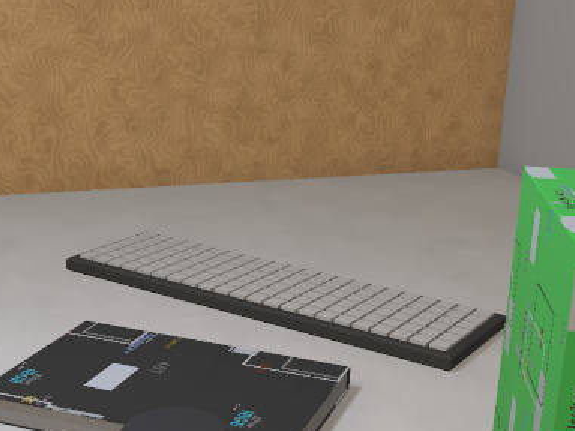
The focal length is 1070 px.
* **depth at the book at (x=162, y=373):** 82.3 centimetres.
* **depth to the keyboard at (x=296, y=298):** 101.3 centimetres.
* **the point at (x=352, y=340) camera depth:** 94.4 centimetres.
